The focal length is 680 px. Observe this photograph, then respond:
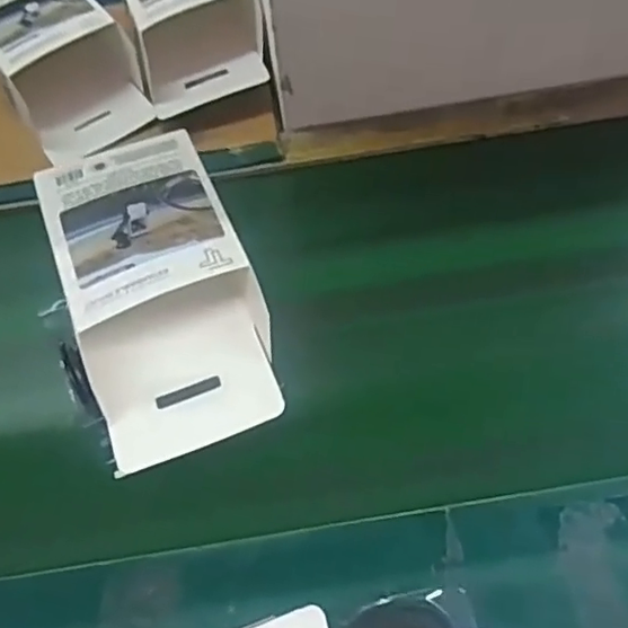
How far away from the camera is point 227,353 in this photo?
0.53 meters

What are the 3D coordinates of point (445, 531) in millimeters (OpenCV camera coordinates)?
(98, 163, 501)

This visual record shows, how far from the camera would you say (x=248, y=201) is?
71.6 centimetres

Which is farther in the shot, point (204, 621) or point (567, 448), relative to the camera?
point (567, 448)

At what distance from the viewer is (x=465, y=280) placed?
691 millimetres

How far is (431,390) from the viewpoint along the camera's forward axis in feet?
2.05

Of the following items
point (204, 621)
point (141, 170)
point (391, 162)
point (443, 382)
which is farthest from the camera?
point (391, 162)

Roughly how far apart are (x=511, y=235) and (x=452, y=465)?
0.28m

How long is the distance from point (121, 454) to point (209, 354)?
0.10 m

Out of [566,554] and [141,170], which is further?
[141,170]

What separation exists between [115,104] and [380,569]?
599mm

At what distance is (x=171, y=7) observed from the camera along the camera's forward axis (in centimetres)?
79.3

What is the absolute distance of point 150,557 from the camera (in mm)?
495

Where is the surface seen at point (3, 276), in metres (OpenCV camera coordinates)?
(-0.329, -0.038, 0.722)

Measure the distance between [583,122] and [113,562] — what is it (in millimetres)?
662

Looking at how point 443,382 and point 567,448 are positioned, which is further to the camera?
point 443,382

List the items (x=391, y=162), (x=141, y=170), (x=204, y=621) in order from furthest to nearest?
(x=391, y=162), (x=141, y=170), (x=204, y=621)

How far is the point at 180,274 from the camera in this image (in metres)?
0.49

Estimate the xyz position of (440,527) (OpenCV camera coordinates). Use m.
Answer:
(0.095, 0.161, 0.505)

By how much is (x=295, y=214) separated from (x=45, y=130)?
30.0 centimetres

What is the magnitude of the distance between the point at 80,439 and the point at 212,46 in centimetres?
49.5

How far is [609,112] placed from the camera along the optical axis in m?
0.78

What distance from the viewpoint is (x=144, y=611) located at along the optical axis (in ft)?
1.58
